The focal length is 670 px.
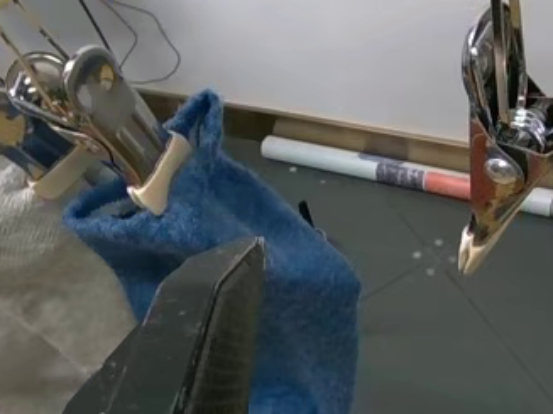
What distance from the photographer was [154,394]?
68 mm

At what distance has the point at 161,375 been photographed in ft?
0.23

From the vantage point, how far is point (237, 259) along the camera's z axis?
9.4 centimetres

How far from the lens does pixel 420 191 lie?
120.0 cm

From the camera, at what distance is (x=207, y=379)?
7.2cm
